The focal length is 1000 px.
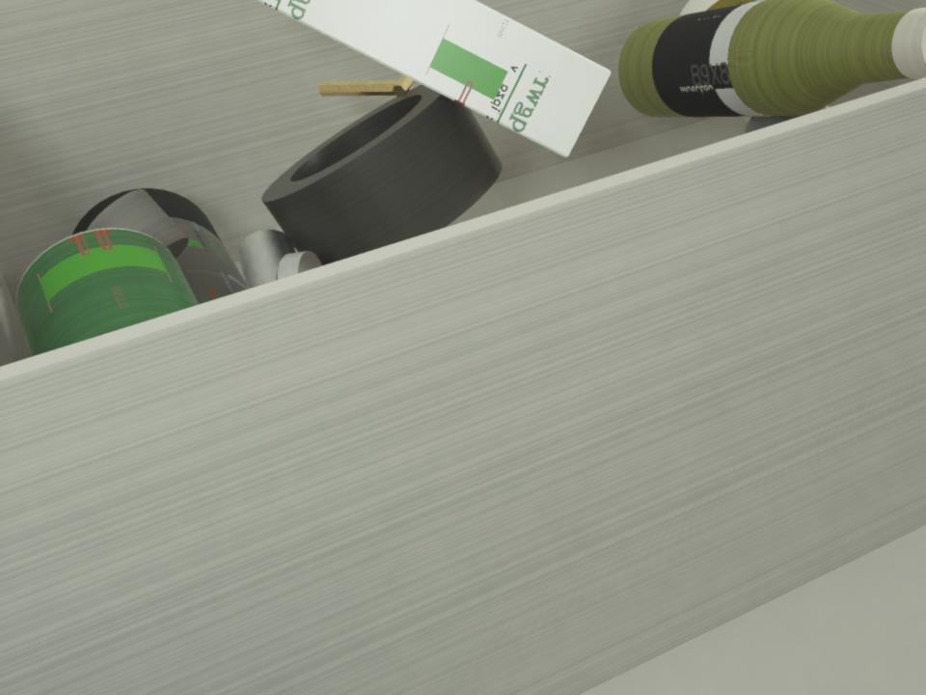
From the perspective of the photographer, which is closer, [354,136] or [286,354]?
[286,354]

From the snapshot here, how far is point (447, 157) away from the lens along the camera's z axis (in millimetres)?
453

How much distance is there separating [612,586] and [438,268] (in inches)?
6.49

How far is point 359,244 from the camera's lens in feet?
1.493

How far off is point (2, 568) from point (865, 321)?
11.06 inches

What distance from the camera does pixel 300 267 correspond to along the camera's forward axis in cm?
40.8

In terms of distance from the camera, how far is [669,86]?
1.906ft

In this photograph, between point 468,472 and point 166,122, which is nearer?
point 468,472

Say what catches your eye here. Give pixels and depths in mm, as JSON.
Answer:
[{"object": "hex key", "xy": [367, 88], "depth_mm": 519}, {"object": "bottle", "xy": [767, 58], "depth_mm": 497}]

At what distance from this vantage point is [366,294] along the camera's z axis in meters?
0.251

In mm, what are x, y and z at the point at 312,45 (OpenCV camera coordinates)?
(-94, -187, 623)

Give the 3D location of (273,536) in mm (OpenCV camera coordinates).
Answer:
(-53, 53, 280)

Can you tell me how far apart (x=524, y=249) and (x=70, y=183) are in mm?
426

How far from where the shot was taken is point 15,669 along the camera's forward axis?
26.5 centimetres

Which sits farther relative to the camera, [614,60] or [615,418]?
[614,60]

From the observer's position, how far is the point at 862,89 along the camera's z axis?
72.2 cm

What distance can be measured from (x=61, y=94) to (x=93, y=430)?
0.400 metres

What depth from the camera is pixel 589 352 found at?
298mm
